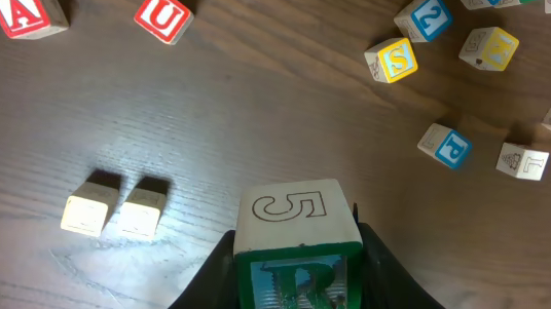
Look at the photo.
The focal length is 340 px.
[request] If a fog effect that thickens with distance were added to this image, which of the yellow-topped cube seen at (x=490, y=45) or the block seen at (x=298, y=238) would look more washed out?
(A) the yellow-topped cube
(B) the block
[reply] A
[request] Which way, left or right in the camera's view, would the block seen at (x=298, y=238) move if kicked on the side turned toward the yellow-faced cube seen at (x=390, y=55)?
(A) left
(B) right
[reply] A
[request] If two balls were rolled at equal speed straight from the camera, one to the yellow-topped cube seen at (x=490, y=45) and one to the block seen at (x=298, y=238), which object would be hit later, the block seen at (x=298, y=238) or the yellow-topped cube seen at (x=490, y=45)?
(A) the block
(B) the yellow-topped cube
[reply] B
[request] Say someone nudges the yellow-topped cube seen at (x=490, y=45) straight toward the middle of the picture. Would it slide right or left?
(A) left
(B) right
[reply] A
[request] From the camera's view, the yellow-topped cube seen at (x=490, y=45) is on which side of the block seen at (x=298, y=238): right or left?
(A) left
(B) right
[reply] B
